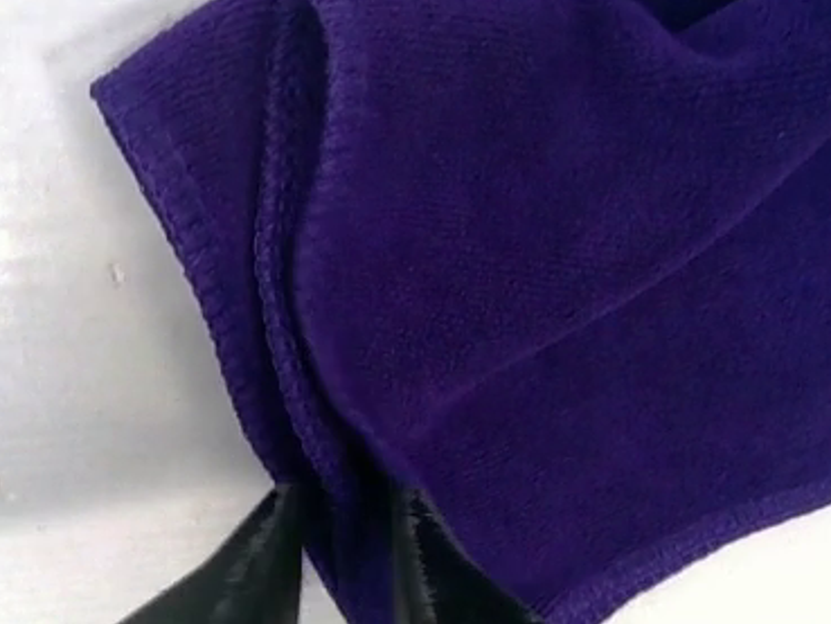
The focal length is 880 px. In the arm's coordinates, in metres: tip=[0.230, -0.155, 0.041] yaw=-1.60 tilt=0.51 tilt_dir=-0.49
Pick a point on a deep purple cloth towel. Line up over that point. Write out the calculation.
Deep purple cloth towel: at (640, 210)
Where the gripper would land: (339, 472)
Error right in the image ~ 0.054 m
Error up in the image ~ 0.045 m
Image right, in the arm's axes = (cos(yaw), sin(yaw)) = (cos(-1.60), sin(-1.60)) = (-0.029, -1.000)
Image up, in the arm's axes = (-sin(yaw), cos(yaw)) = (1.000, -0.029)
Move = error right * image right + error up * image up = 0.054 * (-0.029, -1.000) + 0.045 * (1.000, -0.029) = (0.043, -0.055) m
New position = tip + move = (0.230, -0.155) + (0.043, -0.055) = (0.273, -0.210) m
Length of the move = sqrt(0.043**2 + (-0.055)**2) = 0.070 m
Lined up before the move (within 0.02 m)? 0.070 >= 0.02, so no
